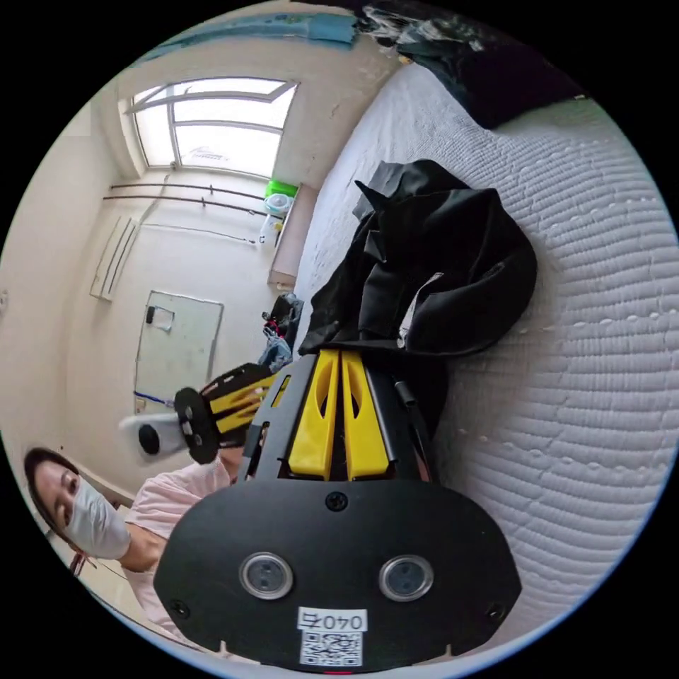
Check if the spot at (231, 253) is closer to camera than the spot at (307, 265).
No
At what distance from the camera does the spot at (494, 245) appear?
Around 0.1 meters
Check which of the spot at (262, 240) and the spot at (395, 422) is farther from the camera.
The spot at (262, 240)
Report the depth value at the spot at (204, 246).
Around 1.7 meters
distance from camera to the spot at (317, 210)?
Around 1.4 meters
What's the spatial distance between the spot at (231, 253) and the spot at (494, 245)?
Around 2.3 meters
